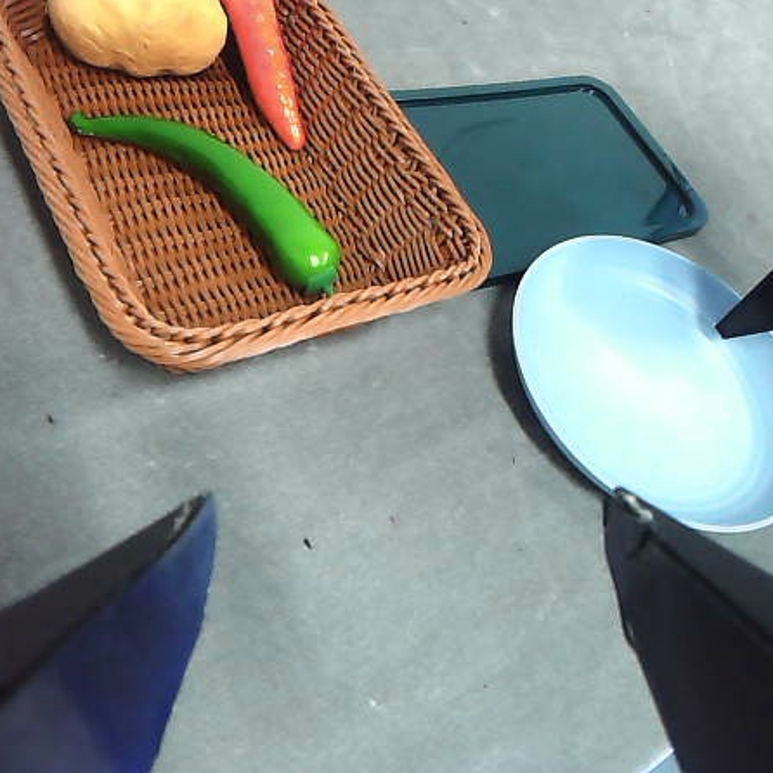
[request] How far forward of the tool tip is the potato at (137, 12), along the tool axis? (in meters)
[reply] 0.332 m
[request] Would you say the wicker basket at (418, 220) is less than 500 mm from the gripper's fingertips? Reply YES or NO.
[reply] YES
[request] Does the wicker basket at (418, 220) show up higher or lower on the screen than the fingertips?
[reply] higher
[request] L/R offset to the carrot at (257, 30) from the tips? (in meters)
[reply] left by 0.088 m
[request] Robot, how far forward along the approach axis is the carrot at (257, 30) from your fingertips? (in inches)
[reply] 14.4 in
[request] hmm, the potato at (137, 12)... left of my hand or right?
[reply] left
